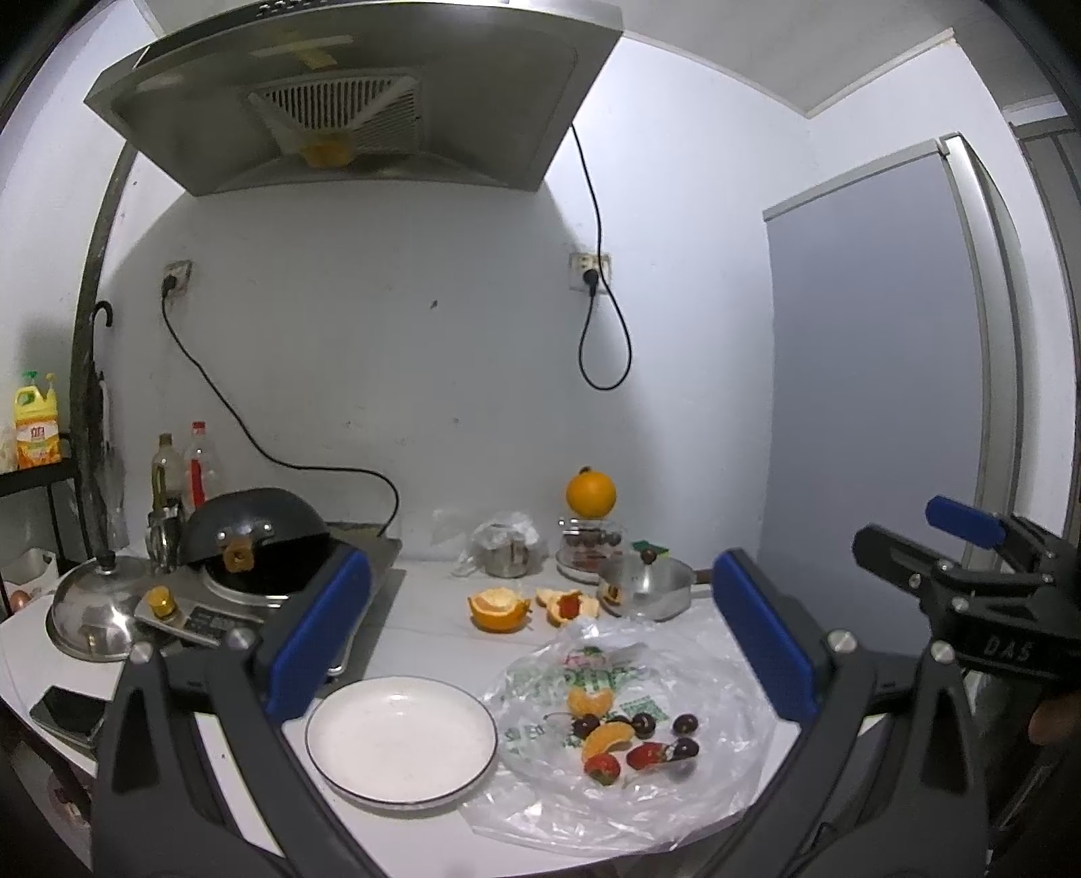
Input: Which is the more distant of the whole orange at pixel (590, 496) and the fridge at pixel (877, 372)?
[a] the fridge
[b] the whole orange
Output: [b]
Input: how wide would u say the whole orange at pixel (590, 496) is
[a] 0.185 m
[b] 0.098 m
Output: [b]
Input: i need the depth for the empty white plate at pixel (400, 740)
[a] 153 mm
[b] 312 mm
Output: [b]
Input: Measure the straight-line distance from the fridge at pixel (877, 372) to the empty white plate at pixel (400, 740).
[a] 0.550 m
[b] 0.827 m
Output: [b]
